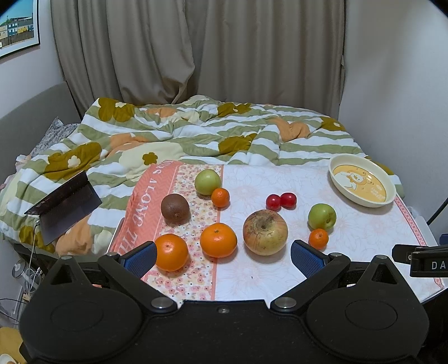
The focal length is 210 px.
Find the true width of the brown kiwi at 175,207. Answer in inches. 2.0 inches
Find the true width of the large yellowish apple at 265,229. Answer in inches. 2.7 inches
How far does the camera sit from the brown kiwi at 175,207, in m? 0.361 meters
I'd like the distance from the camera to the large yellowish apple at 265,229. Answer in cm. 30.5 centimeters
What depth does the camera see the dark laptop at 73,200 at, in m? 0.698 meters
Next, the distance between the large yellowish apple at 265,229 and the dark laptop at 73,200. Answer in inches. 30.9 inches
